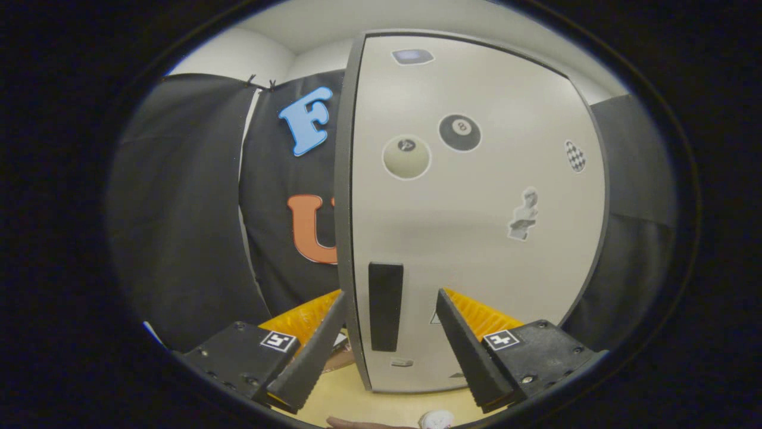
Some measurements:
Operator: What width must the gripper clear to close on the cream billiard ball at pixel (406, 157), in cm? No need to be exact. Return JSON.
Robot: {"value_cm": 5}
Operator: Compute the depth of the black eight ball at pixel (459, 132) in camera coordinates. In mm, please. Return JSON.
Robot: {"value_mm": 175}
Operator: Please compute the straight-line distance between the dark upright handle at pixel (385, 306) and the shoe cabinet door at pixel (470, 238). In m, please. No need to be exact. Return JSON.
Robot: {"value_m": 0.14}
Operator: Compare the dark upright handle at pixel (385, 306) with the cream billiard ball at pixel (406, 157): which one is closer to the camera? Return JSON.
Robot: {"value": "cream billiard ball"}
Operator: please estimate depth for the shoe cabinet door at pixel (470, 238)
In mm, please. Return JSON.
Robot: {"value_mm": 195}
